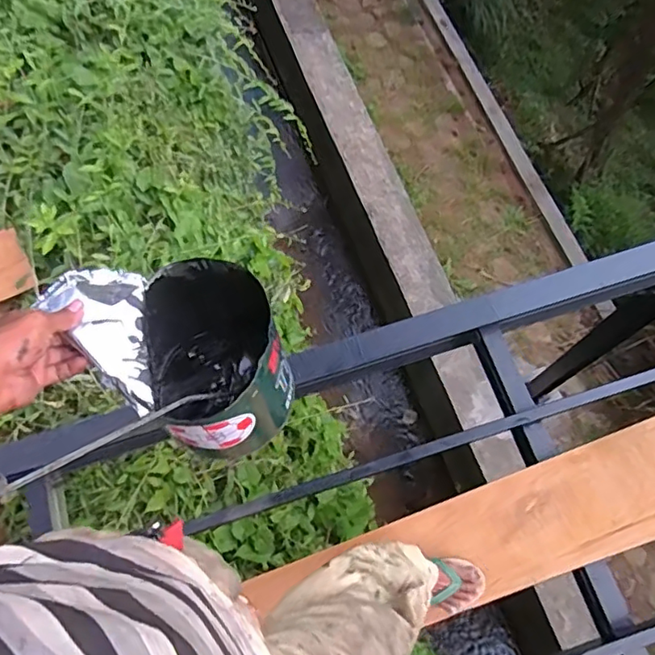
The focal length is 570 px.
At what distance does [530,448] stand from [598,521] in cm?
22.1

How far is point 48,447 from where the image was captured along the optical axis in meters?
1.375

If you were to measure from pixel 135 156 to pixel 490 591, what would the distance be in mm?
1699

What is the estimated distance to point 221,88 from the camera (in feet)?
8.111

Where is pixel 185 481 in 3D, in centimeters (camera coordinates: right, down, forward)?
(-40.4, 43.8, 162.7)

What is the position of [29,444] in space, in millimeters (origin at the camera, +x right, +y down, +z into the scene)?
(-715, 280, 1369)

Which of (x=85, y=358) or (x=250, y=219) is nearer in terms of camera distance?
(x=85, y=358)

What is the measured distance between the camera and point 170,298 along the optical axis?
28.08 inches

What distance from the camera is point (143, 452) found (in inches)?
63.89

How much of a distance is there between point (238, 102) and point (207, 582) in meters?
2.337

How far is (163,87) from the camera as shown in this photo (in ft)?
7.335

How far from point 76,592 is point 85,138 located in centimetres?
189.2

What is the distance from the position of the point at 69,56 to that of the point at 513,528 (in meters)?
2.102

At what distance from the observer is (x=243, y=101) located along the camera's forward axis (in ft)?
8.222

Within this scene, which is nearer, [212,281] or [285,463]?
[212,281]

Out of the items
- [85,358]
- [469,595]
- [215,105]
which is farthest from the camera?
[215,105]

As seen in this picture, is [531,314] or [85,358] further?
[531,314]

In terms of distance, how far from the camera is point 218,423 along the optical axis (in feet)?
2.055

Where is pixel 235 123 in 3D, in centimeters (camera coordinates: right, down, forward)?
(-41.5, -92.8, 258.9)

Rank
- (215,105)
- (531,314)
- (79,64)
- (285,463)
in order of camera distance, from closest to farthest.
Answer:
1. (531,314)
2. (285,463)
3. (79,64)
4. (215,105)

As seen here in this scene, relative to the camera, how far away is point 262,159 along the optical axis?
274.6 cm

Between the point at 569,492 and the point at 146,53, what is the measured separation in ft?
6.837

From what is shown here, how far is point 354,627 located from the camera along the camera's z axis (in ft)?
2.405
